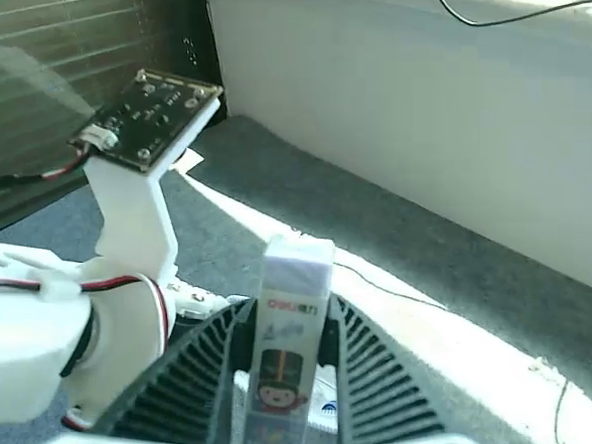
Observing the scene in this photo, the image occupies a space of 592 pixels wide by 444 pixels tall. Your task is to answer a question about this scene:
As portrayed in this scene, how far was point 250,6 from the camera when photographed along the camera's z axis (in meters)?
0.620

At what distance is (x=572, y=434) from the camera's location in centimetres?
35.5

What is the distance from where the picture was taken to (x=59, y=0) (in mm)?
569

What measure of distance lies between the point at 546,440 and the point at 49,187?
659 mm

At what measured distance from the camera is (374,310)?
0.463m

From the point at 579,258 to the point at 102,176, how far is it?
471 millimetres

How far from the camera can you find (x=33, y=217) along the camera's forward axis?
621 mm

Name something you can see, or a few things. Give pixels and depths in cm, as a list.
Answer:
- pale wall (461, 113): 46.9 cm
- white eraser box (292, 284): 11.6 cm

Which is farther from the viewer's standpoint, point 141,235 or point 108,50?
point 108,50

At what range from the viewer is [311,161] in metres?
0.676

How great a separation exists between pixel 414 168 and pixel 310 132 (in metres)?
0.179

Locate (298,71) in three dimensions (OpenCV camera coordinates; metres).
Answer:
(0.004, -0.204, 0.617)

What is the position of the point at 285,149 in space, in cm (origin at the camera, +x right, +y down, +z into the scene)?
(-1.6, -11.3, 70.8)

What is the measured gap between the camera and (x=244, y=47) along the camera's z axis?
0.676 metres

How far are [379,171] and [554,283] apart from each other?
0.247 metres

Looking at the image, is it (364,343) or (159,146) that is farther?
(159,146)

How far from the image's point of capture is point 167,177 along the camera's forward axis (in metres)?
0.673

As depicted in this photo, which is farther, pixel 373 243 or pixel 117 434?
pixel 373 243
